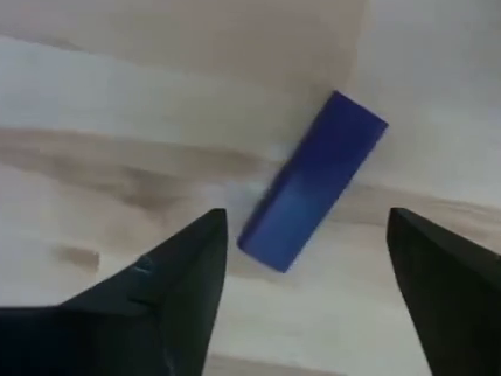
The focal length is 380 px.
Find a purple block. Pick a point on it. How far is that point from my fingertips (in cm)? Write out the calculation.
Where the fingertips would meet: pixel (317, 228), depth ≈ 10.9 cm
Purple block: pixel (315, 181), depth ≈ 15.1 cm
Forward = object depth − fingertip depth = 15.1 − 10.9 = 4.2 cm
Right of the fingertips ≈ 0.4 cm
Down from the fingertips ≈ -1.1 cm
Straight-line distance = √(forward² + right² + down²) = √(4.2² + 0.4² + (-1.1)²) = 4.4 cm
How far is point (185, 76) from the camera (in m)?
0.16
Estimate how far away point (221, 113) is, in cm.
16.0
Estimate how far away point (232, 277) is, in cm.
18.0
